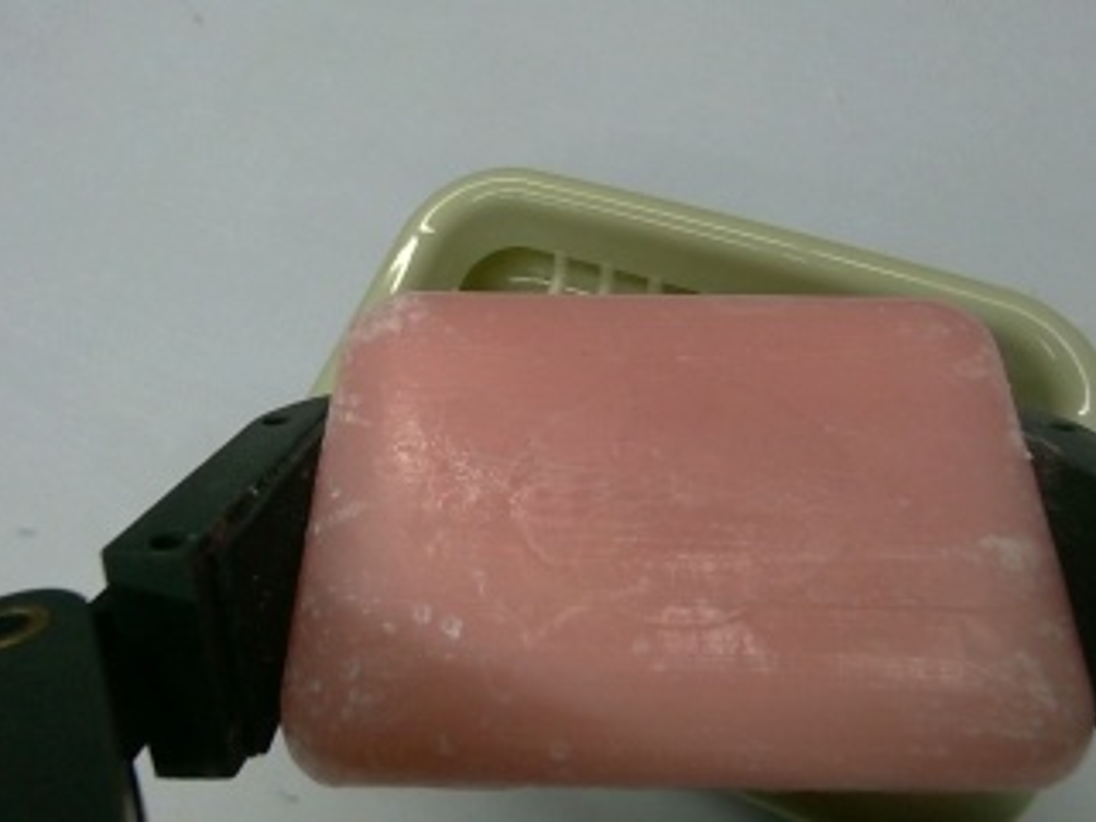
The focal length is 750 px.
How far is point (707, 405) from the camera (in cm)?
7.5
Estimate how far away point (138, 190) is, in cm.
20.0
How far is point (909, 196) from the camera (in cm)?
16.7
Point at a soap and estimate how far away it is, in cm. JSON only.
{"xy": [683, 570], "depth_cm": 6.7}
